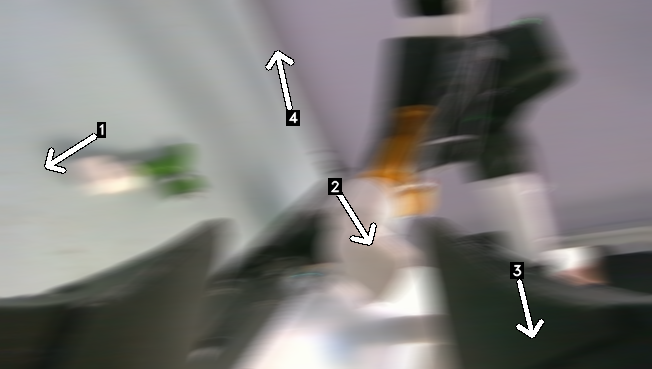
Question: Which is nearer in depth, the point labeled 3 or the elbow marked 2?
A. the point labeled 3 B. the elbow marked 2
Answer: A.

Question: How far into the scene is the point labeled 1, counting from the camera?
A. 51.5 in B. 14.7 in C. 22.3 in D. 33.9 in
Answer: B.

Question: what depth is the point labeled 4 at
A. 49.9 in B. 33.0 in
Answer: B.

